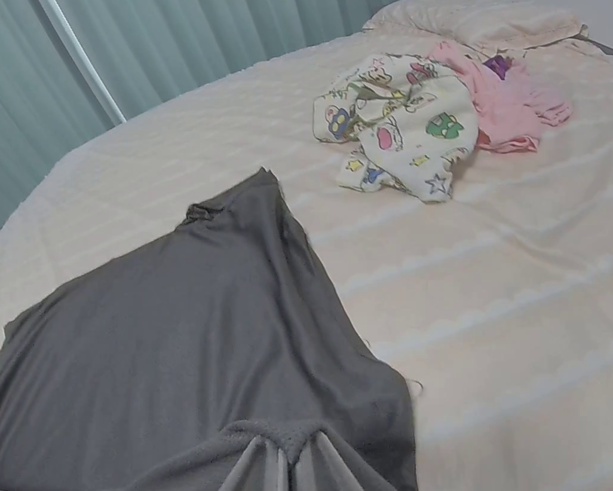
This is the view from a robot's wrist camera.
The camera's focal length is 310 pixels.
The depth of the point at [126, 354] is 30 centimeters.
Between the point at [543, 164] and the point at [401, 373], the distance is 34 centimeters.
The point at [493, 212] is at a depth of 32 centimeters.
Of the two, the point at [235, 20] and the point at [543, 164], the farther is the point at [235, 20].
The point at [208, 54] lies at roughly 139 centimeters from the camera.
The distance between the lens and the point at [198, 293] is 34 centimeters.
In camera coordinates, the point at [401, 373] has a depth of 23 centimeters.
